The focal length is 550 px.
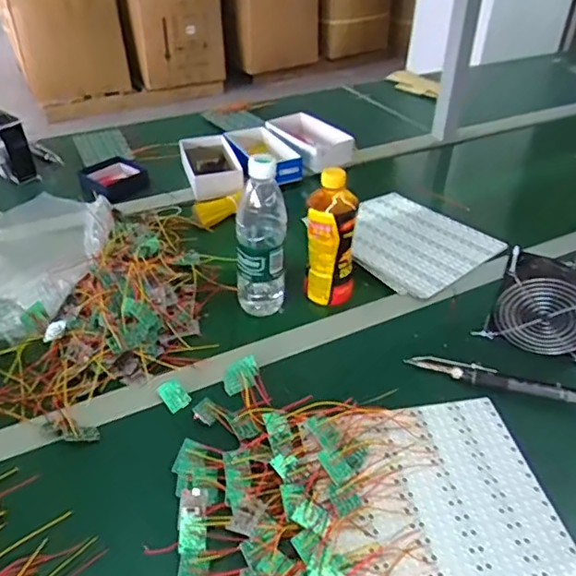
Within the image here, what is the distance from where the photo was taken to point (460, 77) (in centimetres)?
114.2

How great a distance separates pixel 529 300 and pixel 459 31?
66.1 cm

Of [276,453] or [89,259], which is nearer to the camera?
[276,453]

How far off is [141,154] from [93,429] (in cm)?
70.6

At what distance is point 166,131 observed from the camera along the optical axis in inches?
51.84

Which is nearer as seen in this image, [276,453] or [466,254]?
[276,453]

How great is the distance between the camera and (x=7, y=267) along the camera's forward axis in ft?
2.745

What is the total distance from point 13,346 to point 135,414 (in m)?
0.215

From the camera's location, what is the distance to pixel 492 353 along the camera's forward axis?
73.5 cm

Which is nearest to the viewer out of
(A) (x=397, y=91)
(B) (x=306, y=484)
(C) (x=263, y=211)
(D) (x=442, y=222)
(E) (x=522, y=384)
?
(B) (x=306, y=484)

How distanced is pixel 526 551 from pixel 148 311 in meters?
0.506

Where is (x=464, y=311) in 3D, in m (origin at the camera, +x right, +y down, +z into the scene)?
(0.241, 0.032, 0.748)

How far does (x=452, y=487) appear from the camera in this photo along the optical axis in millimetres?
563

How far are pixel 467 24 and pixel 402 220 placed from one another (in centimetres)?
42.1

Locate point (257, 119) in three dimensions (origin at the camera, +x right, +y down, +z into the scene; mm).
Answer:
(-72, -393, 1282)

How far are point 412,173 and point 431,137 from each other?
0.094 m

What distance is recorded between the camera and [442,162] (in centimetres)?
121.8

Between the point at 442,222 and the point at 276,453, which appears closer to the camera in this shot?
the point at 276,453

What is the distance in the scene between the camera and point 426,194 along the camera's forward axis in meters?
1.227

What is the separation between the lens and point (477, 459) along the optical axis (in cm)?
59.0

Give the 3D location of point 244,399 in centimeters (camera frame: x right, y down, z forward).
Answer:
(-5.1, 12.9, 63.5)

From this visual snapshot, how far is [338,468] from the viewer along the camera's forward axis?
557mm

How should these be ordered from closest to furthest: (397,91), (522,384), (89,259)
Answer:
(522,384), (89,259), (397,91)
